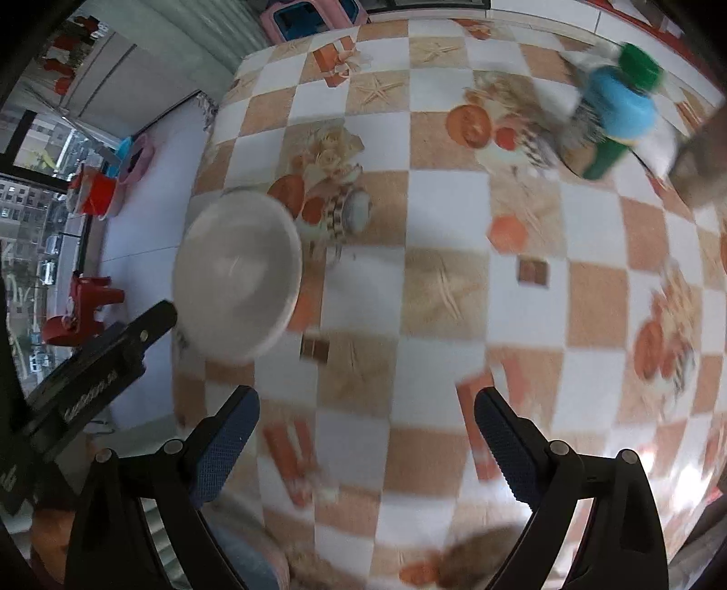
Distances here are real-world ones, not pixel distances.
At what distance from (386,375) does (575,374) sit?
0.455 ft

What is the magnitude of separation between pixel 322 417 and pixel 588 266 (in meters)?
0.230

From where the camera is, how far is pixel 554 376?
0.155m

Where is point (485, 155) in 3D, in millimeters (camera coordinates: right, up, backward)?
(93, 117, -174)

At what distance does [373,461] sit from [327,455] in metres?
0.038

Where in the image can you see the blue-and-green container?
(613,114)

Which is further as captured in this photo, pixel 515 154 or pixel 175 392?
pixel 175 392

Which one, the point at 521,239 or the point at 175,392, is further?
the point at 175,392

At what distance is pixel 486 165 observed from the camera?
0.570ft

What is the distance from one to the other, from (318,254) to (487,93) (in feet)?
0.687

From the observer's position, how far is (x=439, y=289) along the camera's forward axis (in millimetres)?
183

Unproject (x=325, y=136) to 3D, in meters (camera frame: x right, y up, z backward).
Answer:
(-0.033, 0.157, -0.217)

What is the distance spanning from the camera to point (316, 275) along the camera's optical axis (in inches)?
8.32

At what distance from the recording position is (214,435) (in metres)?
0.071

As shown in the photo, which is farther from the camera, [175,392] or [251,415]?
[175,392]

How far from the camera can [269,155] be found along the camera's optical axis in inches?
9.24

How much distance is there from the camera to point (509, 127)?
0.167 meters

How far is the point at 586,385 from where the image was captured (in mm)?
146
